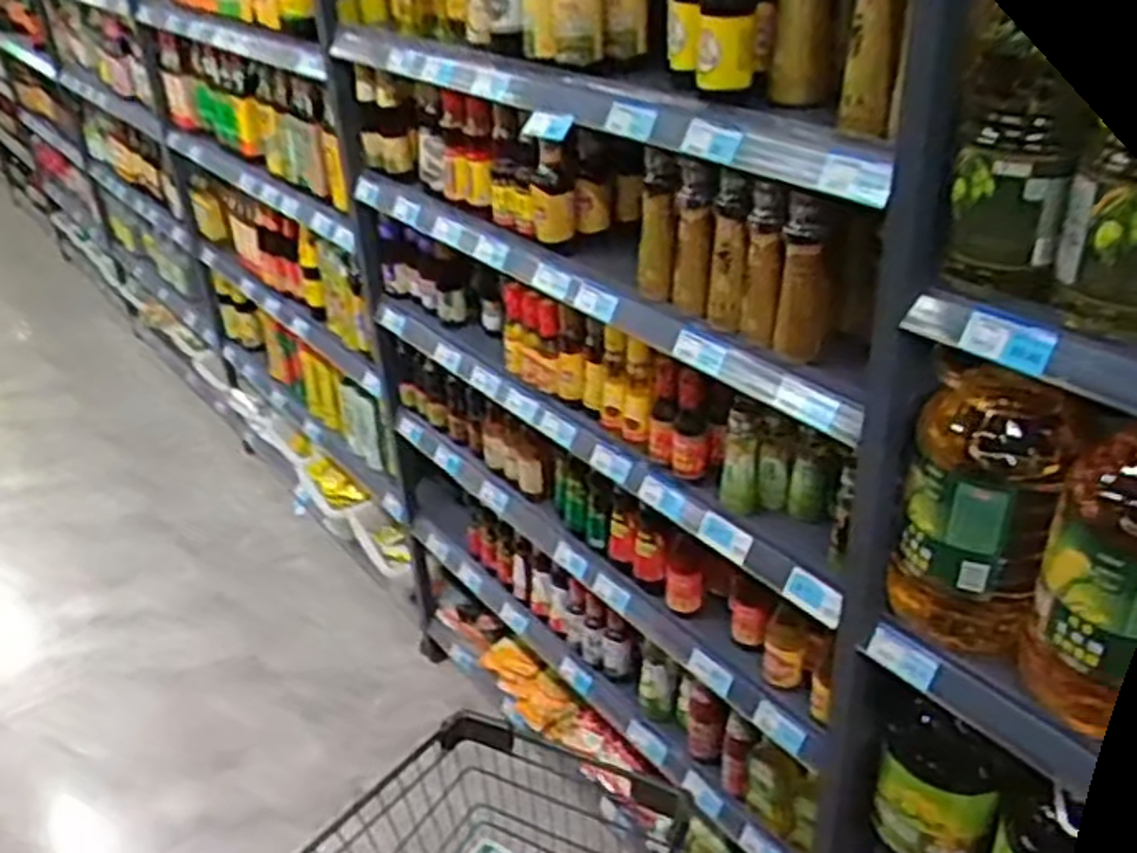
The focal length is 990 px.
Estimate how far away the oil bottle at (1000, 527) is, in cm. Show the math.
Endpoints: (1020, 376), (928, 640)
Physical size ~ 28.1 cm
Size in pixels = sqrt((1020 - 928)**2 + (640 - 376)**2) = 280 px
Depth = focal length * physical size / size in pixels = 990 * 28.1 / 280 = 99.4 cm
